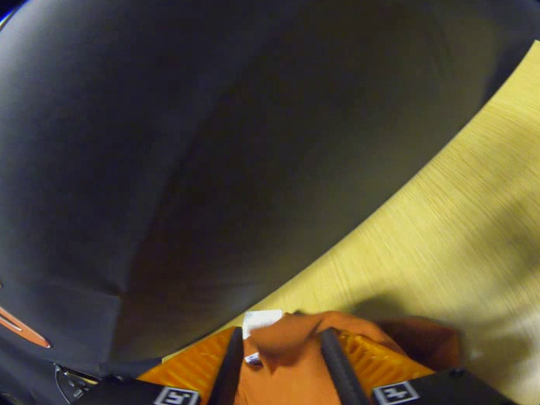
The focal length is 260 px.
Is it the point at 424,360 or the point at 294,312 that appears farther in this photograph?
the point at 294,312

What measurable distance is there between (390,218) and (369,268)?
0.063 metres

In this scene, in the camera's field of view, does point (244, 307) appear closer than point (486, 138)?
No

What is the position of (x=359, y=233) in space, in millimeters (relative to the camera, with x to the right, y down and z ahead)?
(99, 39, 261)

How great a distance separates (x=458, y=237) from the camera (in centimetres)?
16.5

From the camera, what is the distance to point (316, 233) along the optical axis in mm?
237

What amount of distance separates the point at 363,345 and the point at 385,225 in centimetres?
16.8

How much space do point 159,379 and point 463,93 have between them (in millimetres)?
300

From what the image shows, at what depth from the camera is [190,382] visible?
0.220ft

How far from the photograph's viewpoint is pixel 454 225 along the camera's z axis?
174 millimetres

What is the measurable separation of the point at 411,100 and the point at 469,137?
0.114 metres

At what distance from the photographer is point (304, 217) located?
204mm

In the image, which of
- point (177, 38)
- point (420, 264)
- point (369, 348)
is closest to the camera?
point (177, 38)

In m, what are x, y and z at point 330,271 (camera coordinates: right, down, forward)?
(0.069, 0.090, 0.272)

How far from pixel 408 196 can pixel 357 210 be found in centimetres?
5.9

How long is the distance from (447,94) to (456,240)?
0.461 feet

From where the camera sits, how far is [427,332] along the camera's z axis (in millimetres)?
136

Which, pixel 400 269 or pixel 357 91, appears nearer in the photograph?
pixel 357 91

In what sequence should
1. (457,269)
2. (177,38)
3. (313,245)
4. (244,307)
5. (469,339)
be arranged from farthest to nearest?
1. (244,307)
2. (313,245)
3. (457,269)
4. (469,339)
5. (177,38)

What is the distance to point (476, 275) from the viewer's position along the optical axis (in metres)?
0.137

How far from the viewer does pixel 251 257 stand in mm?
224

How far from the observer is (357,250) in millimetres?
254

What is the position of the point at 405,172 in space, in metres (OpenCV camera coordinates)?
(0.131, -0.035, 0.216)
